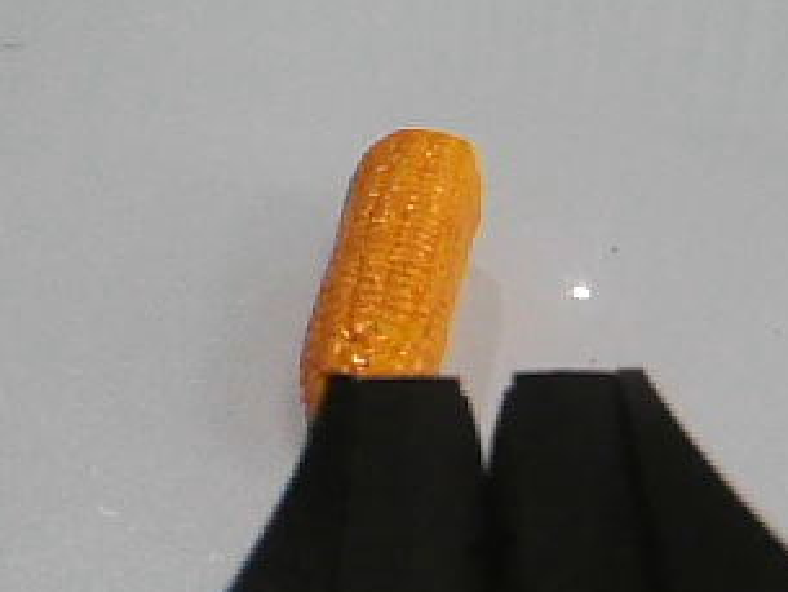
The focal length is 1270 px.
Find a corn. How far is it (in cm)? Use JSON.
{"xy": [381, 321], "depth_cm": 34.5}
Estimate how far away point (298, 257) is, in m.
0.432
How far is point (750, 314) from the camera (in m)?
0.426
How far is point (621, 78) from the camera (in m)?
0.575
